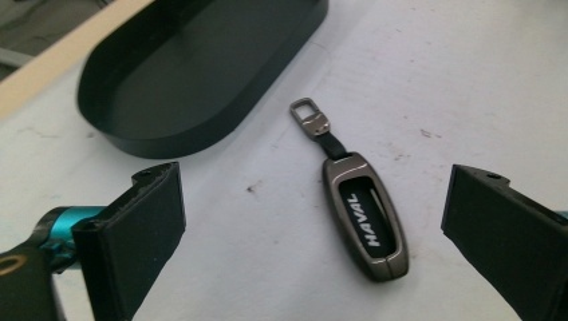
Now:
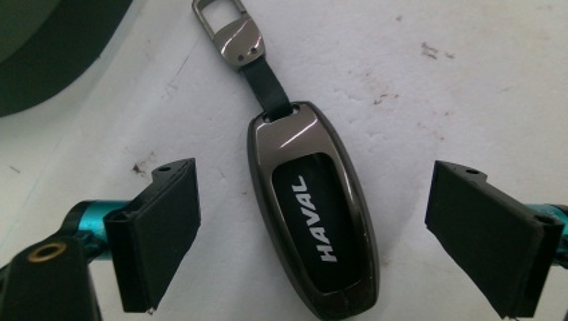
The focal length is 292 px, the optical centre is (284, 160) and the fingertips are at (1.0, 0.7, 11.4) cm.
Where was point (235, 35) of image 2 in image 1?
[313, 120]
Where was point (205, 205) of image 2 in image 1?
[291, 213]
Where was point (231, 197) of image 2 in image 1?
[307, 208]
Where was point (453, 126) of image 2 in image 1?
[446, 173]
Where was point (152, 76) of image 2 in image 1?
[263, 141]
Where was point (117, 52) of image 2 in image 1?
[244, 128]
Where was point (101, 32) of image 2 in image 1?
[239, 117]
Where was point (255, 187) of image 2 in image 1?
[324, 201]
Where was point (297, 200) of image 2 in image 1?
[351, 207]
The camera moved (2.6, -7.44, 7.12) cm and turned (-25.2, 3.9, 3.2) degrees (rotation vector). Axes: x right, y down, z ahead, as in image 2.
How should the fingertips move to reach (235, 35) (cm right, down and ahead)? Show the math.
Same point in image 1: (313, 120)
Lens distortion: small
With the camera's turn undone = (313, 120) rotated by (25.2, -3.9, -3.2) degrees = (289, -30)
Disparity in y = -30 - 35 = -65 px
Pixels from centre = -30 - 160 = -190 px
Depth = (focal length * move down - pixels from centre * move ahead) / disparity = (292 * (-7.44) - (-190) * 7.12) / (-65) = (-2172.48 - (-1352.8)) / (-65) = -819.68 / (-65) = 12.6 cm
Right of the camera = (x - centre x) * depth / focal length = (235 - 284) * 12.6 / 292 = -2.1 cm
Down from the camera = (y - centre y) * depth / focal length = (35 - 160) * 12.6 / 292 = -5.4 cm
From the fingertips = (right, down, depth) - fingertips = (-2.1, -5.4, 12.6) - (1.0, 0.7, 11.4) = (-3.1, -6.1, 1.2) cm
Between the fingers? no
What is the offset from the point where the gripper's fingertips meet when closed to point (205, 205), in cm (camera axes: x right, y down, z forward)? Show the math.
Same point in image 1: (291, 213)
Lens distortion: small
With the camera's turn undone = (291, 213) rotated by (25.2, -3.9, -3.2) degrees = (270, 82)
Disparity in y = 82 - 205 = -123 px
Pixels from centre = 82 - 160 = -78 px
Depth = (focal length * move down - pixels from centre * move ahead) / disparity = (292 * (-7.44) - (-78) * 7.12) / (-123) = (-2172.48 - (-555.36)) / (-123) = -1617.12 / (-123) = 13.1 cm
Right of the camera = (x - centre x) * depth / focal length = (205 - 284) * 13.1 / 292 = -3.5 cm
Down from the camera = (y - centre y) * depth / focal length = (205 - 160) * 13.1 / 292 = 2.0 cm
From the fingertips = (right, down, depth) - fingertips = (-3.5, 2.0, 13.1) - (1.0, 0.7, 11.4) = (-4.5, 1.3, 1.7) cm
Between the fingers? maybe
